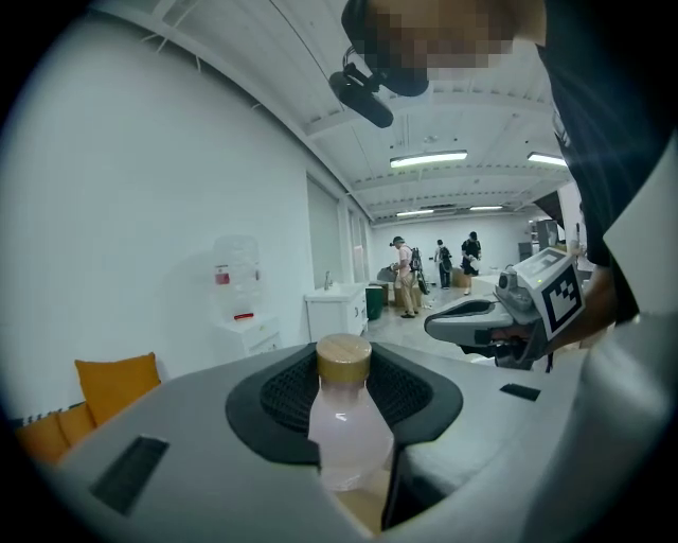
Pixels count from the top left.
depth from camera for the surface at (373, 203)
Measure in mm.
4813 millimeters, roughly.
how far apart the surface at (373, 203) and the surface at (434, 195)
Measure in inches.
75.4 inches or so.
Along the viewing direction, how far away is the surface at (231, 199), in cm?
103.5 centimeters from the camera.
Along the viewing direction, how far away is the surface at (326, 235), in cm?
Its depth is about 291.2 centimeters.
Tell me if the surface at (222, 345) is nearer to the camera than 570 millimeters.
No
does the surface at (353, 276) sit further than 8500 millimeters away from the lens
No
